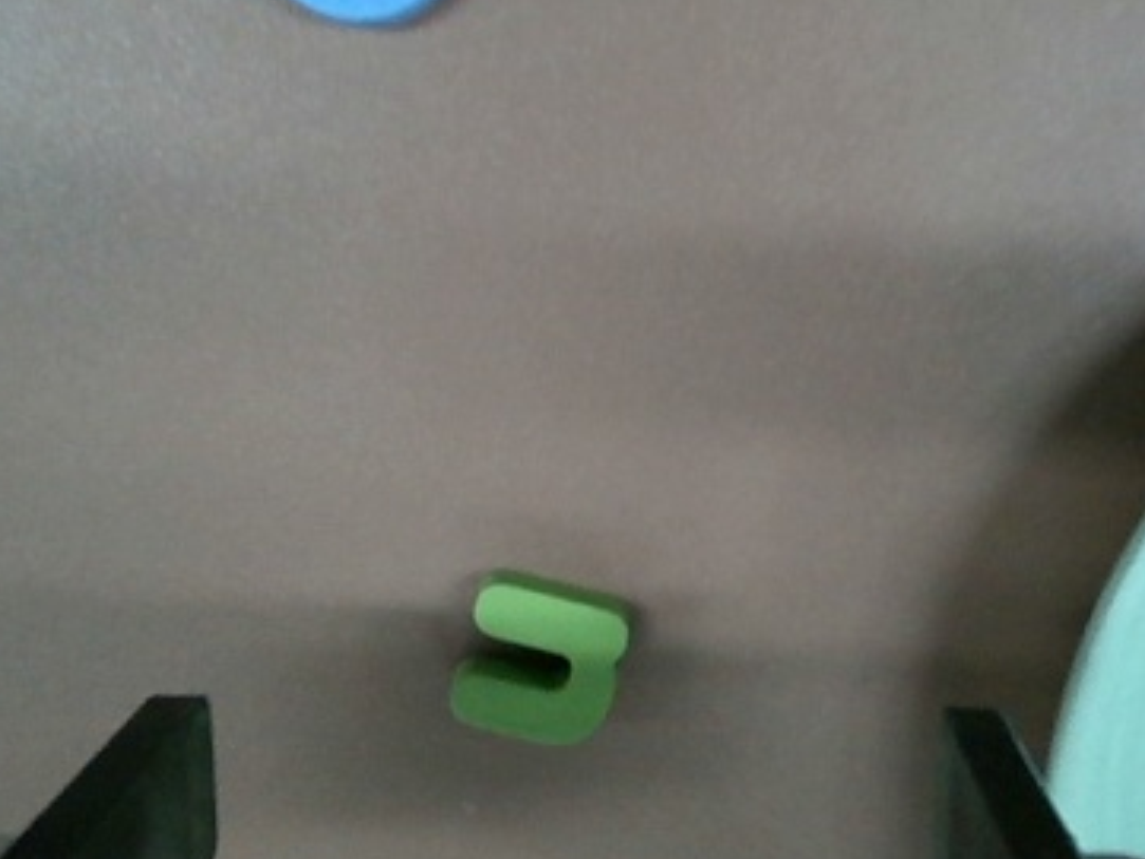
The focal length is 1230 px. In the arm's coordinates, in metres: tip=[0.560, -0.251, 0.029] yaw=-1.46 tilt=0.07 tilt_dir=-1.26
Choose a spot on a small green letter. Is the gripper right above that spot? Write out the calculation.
Small green letter: pixel (550, 692)
Where the gripper would land: (575, 693)
Gap right in the picture ≈ -0.004 m
Gap up in the picture ≈ 0.000 m
Picture right, in the arm's axes = (cos(yaw), sin(yaw)) = (cos(-1.46), sin(-1.46)) = (0.111, -0.994)
Picture up, in the arm's axes = (-sin(yaw), cos(yaw)) = (0.994, 0.111)
Move = gap right × picture right + gap up × picture up = -0.004 × (0.111, -0.994) + 0.000 × (0.994, 0.111) = (0.000, 0.004) m
Goal = tip + move = (0.560, -0.251) + (0.000, 0.004) = (0.560, -0.247) m
Length of the move = √(0.000² + 0.004²) = 0.004 m
Lined up (within 0.02 m)? 0.004 < 0.02, so yes
